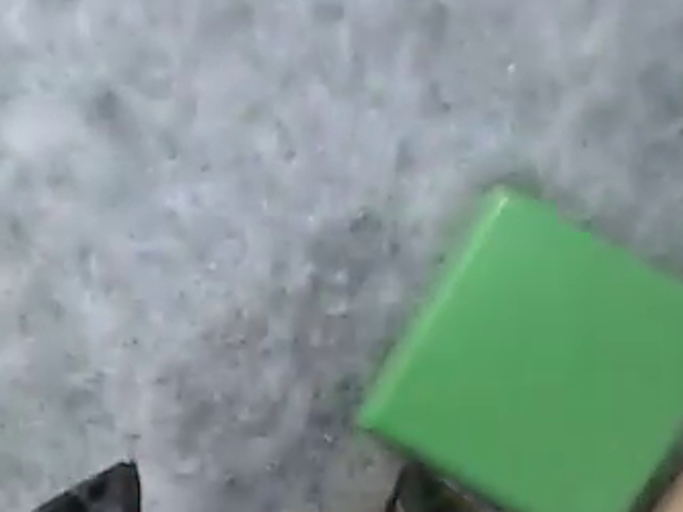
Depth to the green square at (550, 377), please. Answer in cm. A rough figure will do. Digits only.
11
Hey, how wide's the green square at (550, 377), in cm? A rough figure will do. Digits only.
3
